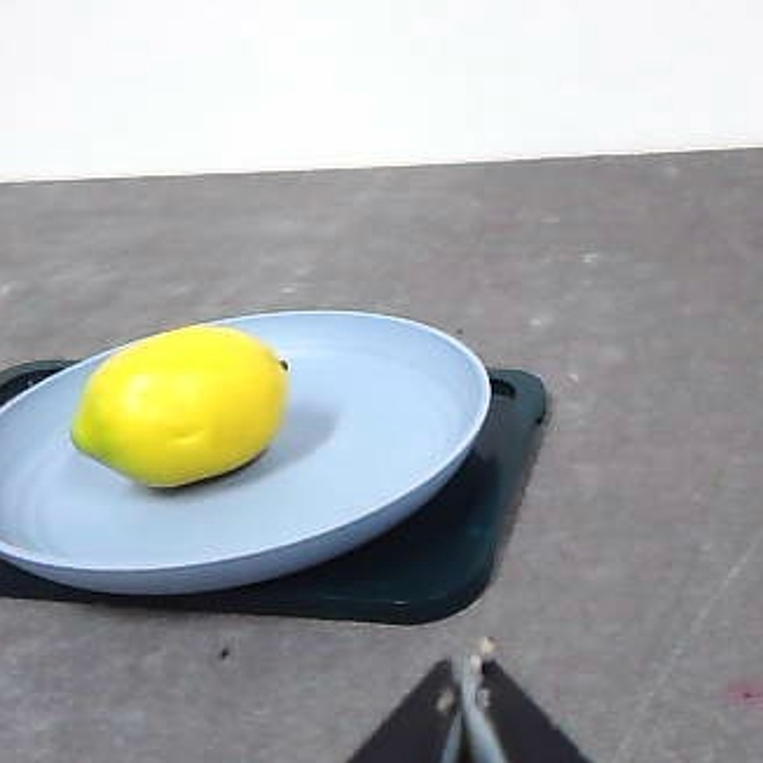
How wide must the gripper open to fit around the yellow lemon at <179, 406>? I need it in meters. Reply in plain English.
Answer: Width-wise, the yellow lemon at <179, 406> comes in at 0.05 m.
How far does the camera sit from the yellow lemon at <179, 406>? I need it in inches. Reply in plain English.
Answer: The yellow lemon at <179, 406> lies at roughly 14 in from the camera.
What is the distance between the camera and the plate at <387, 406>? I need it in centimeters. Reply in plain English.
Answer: In camera coordinates, the plate at <387, 406> has a depth of 43 cm.
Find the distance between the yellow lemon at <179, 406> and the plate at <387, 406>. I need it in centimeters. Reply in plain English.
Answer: The Euclidean distance from the yellow lemon at <179, 406> to the plate at <387, 406> measures 9 cm.
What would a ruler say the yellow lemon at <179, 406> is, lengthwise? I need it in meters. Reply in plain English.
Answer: Lengthwise, the yellow lemon at <179, 406> comes in at around 0.08 m.
